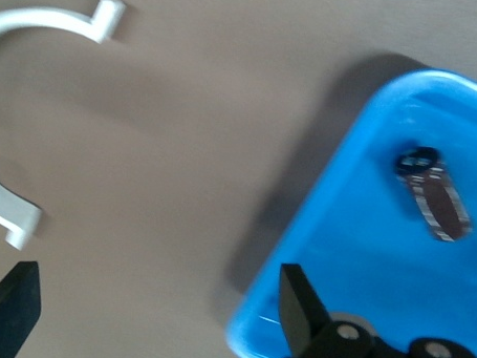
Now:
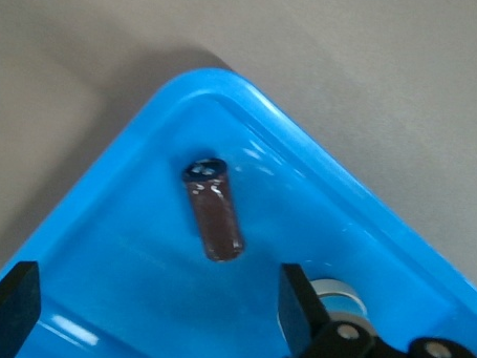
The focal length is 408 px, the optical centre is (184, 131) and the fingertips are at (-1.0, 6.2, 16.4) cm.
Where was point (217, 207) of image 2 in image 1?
[439, 193]
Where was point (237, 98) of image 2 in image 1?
[441, 89]
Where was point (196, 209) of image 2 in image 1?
[418, 198]
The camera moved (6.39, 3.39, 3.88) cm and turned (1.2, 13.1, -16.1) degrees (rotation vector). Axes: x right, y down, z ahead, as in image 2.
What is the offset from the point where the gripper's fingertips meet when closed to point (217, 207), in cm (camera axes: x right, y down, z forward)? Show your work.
Same point in image 1: (439, 193)
Lens distortion: small
Without the rotation = (439, 193) rotated by (-1.2, -13.1, 16.1) degrees = (301, 245)
Disparity in x = 301 − 217 = 84 px
Pixels from centre = 301 − 184 = 117 px
Depth = (focal length × move right − pixels from centre × move ahead) / disparity = (408 × 6.39 − 117 × 3.88) / 84 = (2607.12 − 453.96) / 84 = 2153.16 / 84 = 25.6 cm
Right of the camera = (x − centre x) × depth / focal length = (217 − 184) × 25.6 / 408 = 2.1 cm
Down from the camera = (y − centre y) × depth / focal length = (207 − 131) × 25.6 / 408 = 4.8 cm
From the fingertips = (right, down, depth) − fingertips = (2.1, 4.8, 25.6) − (-1.0, 6.2, 16.4) = (3.1, -1.4, 9.2) cm
Between the fingers? no
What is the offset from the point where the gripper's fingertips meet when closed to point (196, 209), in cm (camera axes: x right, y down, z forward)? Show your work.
Same point in image 1: (418, 198)
Lens distortion: small
Without the rotation = (418, 198) rotated by (-1.2, -13.1, 16.1) degrees = (283, 245)
Disparity in x = 283 − 196 = 87 px
Pixels from centre = 283 − 184 = 99 px
Depth = (focal length × move right − pixels from centre × move ahead) / disparity = (408 × 6.39 − 99 × 3.88) / 87 = (2607.12 − 384.12) / 87 = 2223 / 87 = 25.6 cm
Right of the camera = (x − centre x) × depth / focal length = (196 − 184) × 25.6 / 408 = 0.8 cm
Down from the camera = (y − centre y) × depth / focal length = (209 − 131) × 25.6 / 408 = 4.9 cm
From the fingertips = (right, down, depth) − fingertips = (0.8, 4.9, 25.6) − (-1.0, 6.2, 16.4) = (1.8, -1.3, 9.2) cm
Between the fingers? no
